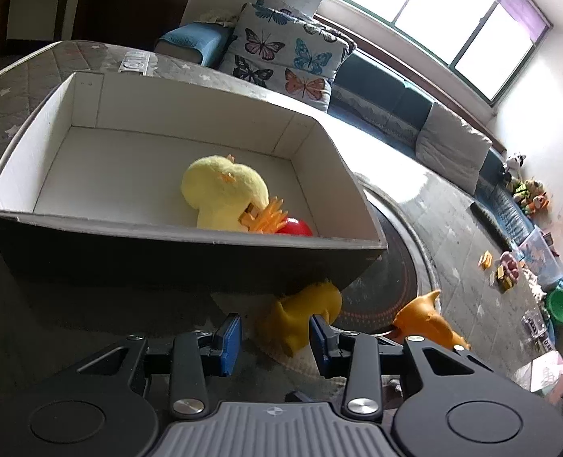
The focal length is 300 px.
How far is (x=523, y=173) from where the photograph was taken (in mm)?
1917

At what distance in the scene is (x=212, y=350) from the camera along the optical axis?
0.334 feet

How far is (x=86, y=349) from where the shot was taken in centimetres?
14.7

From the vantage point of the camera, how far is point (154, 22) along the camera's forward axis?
157.1 cm

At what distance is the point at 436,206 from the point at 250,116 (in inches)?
15.87

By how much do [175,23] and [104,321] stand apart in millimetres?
2128

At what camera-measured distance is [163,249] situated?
0.152 metres

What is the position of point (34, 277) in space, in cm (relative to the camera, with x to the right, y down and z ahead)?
(-16.5, 2.9, 14.7)

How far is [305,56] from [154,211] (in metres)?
1.479

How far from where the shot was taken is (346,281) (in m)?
0.253

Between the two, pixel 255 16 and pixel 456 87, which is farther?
pixel 456 87

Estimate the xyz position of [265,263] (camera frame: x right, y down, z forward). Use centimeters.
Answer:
(-1.0, 2.2, 19.1)

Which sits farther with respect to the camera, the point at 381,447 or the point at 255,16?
the point at 255,16

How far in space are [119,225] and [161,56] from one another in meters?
0.496

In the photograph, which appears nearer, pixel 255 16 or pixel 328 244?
pixel 328 244

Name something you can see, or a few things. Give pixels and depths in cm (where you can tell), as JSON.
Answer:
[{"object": "yellow toy animal", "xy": [304, 317]}, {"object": "cardboard box", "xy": [177, 243], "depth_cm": 15.0}, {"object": "teal sofa", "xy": [386, 98], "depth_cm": 174.4}, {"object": "bright window", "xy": [434, 18]}]

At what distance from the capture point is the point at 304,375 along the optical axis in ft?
0.662

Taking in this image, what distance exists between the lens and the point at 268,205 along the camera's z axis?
217 millimetres
